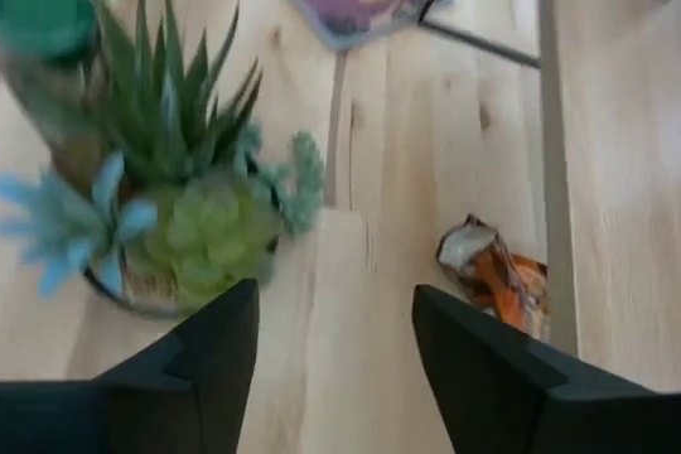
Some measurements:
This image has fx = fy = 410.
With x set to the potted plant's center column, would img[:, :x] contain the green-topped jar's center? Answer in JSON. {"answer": "yes"}
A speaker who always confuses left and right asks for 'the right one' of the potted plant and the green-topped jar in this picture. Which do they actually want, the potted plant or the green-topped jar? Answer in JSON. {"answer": "the green-topped jar"}
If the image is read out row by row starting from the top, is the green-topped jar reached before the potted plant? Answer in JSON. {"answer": "yes"}
